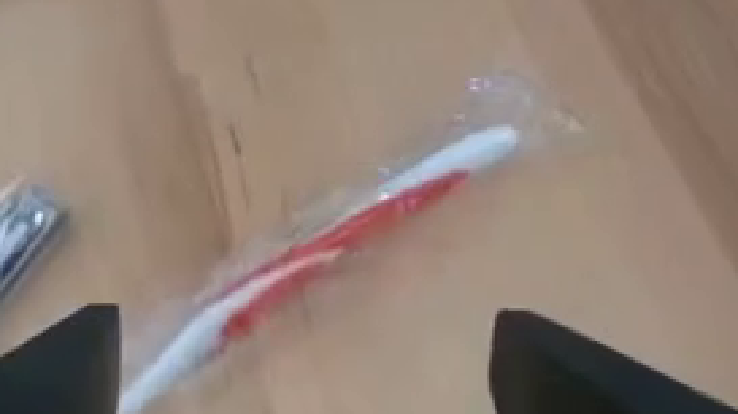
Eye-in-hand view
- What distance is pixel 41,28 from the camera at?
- Around 268 mm.
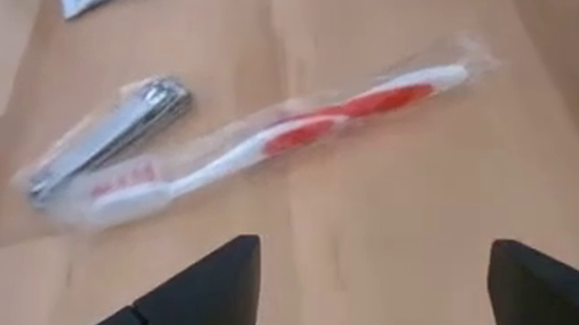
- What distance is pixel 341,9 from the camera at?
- Around 282 mm.
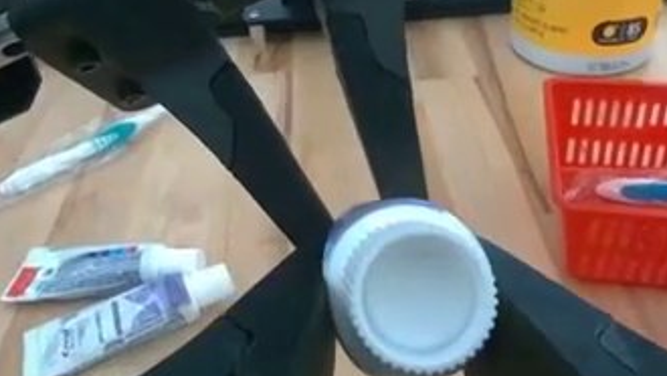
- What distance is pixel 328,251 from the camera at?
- Around 90 mm.
